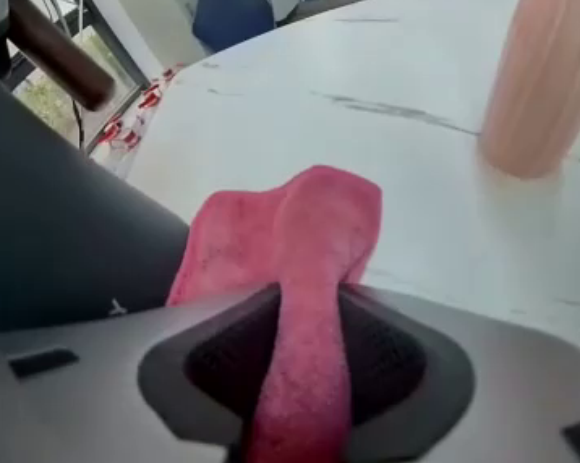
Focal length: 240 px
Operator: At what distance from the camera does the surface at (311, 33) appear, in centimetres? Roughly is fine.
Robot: 27 cm
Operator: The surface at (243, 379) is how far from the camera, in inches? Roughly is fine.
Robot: 4 in
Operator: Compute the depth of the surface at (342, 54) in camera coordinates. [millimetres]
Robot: 223 mm
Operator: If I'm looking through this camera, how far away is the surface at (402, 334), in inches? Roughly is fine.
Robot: 3 in
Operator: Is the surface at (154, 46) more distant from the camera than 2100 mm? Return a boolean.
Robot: false
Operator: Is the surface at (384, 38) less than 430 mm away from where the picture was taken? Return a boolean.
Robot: true
